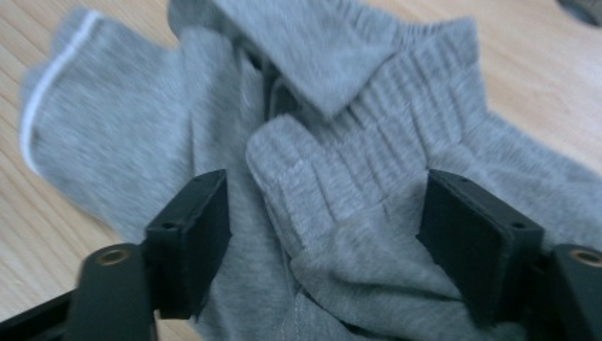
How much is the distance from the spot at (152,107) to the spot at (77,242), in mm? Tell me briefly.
The distance is about 71 millimetres.
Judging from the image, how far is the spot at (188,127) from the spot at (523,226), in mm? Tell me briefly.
Close to 93 millimetres.
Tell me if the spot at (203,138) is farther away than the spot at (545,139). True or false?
False.
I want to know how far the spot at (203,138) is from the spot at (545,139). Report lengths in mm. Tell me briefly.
I get 177 millimetres.
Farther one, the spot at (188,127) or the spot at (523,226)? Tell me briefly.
It's the spot at (188,127).
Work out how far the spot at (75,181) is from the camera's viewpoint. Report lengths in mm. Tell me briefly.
The spot at (75,181) sits about 99 millimetres away.
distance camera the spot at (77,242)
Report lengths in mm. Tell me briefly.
Around 128 millimetres.
